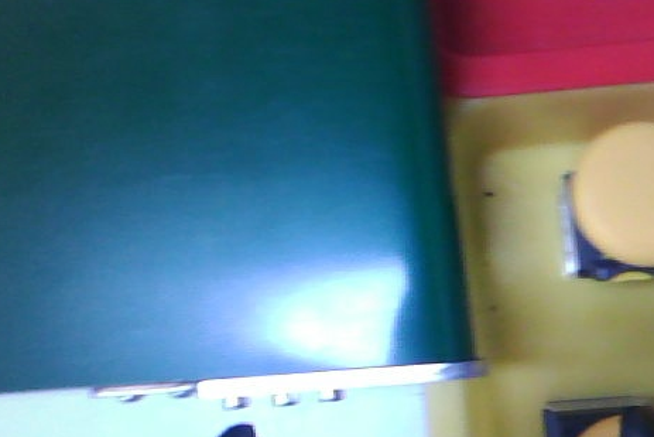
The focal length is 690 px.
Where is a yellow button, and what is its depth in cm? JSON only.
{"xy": [641, 187], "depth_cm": 18.6}
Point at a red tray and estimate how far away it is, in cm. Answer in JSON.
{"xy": [526, 24], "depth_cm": 26.4}
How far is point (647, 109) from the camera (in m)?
0.246
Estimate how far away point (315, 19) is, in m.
0.203
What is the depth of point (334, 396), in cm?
20.3
